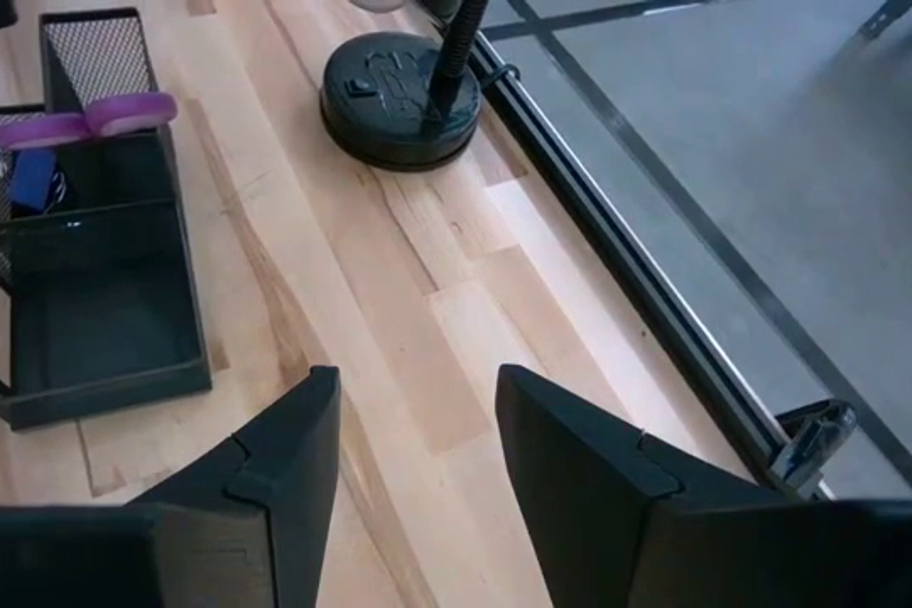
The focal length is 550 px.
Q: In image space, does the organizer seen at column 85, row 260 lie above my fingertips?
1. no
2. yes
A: 2.
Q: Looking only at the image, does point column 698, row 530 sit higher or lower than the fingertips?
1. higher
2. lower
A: 2.
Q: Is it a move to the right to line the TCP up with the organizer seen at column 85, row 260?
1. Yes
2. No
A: 2.
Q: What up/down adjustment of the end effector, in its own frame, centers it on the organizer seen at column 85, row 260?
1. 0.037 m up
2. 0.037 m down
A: 2.
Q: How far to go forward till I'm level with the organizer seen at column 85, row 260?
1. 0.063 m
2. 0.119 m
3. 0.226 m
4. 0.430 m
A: 3.
